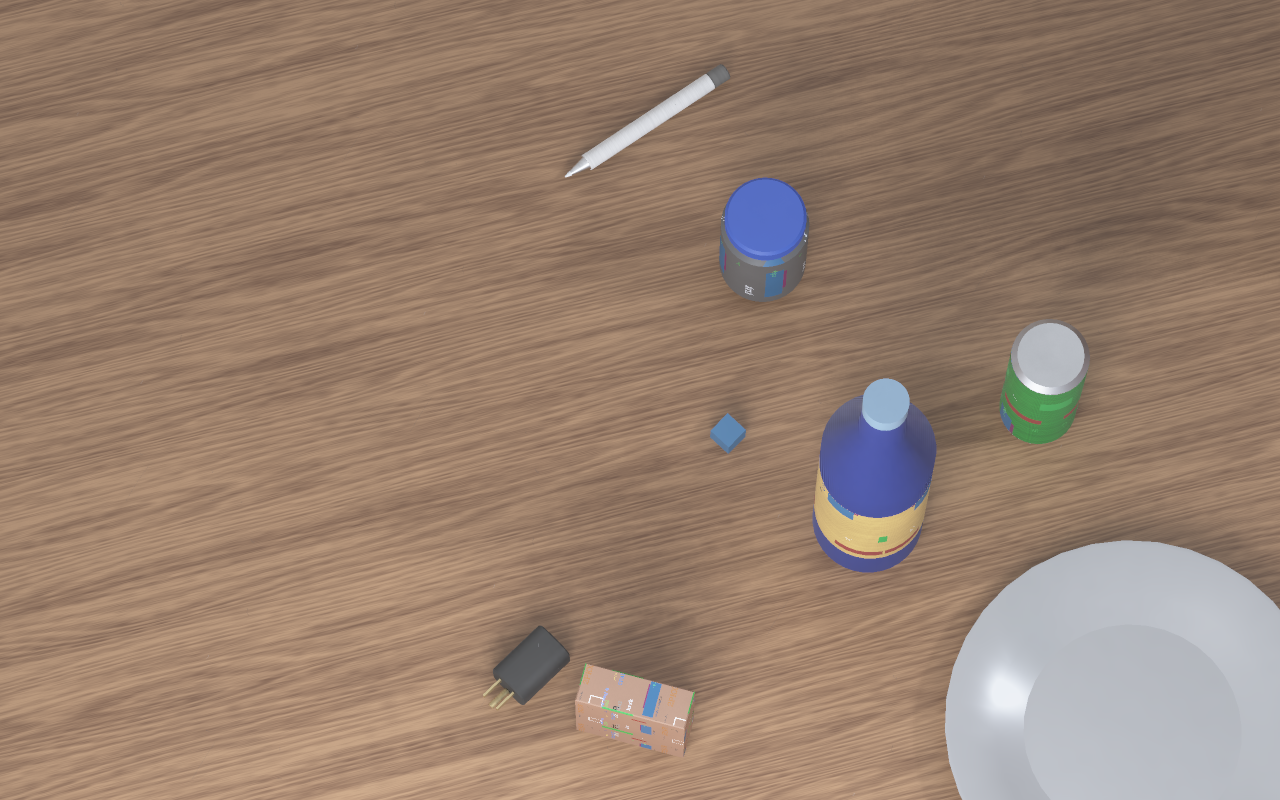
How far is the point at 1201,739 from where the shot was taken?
3.85 meters

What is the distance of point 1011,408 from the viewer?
386.1 cm

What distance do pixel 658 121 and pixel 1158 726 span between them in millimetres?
550

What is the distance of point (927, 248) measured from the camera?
3950 millimetres

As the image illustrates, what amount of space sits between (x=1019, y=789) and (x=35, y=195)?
2.636 ft

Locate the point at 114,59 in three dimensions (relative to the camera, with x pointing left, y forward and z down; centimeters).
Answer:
(37.1, 398.8, -24.0)

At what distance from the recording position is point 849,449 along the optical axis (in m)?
3.68

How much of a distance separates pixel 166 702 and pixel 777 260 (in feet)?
1.69

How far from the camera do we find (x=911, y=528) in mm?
3811

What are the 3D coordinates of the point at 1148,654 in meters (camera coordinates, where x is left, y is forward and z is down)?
(-0.348, 3.868, 0.174)

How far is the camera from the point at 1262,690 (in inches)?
151.77

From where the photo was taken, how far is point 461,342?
3.93 meters

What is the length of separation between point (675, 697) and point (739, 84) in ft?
1.56

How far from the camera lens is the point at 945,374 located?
12.880 ft
